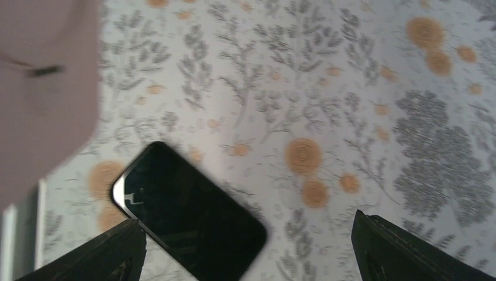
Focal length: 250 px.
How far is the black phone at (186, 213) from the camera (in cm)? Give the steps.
Physical size ≈ 15.0 cm
Edges: (130, 165), (248, 267)
Size in the image = √((248 − 130)² + (267 − 165)²) = 156 px
Distance = focal length × physical size / size in the image = 250 × 15.0 / 156 = 24.0 cm
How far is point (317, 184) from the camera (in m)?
0.261
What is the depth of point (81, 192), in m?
0.250
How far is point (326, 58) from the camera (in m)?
0.292
